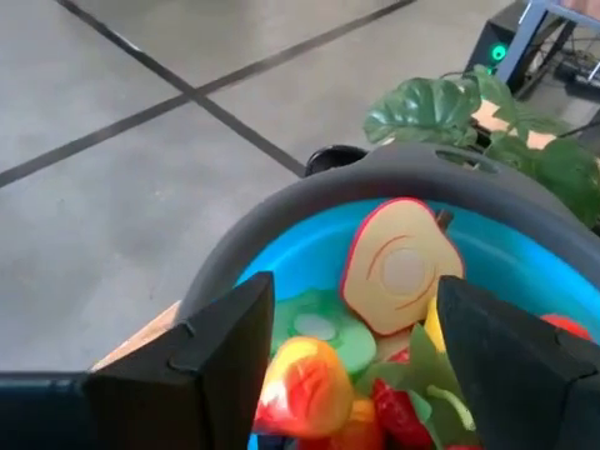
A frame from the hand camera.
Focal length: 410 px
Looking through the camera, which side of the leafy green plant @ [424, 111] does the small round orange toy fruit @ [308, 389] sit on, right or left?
Left

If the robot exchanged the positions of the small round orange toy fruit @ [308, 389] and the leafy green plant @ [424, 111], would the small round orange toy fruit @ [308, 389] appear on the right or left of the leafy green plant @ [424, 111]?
Right

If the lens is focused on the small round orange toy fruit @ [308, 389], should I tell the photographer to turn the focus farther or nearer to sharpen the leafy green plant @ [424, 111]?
Farther

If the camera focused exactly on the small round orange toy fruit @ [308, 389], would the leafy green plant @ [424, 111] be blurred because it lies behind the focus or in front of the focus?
Behind the focus

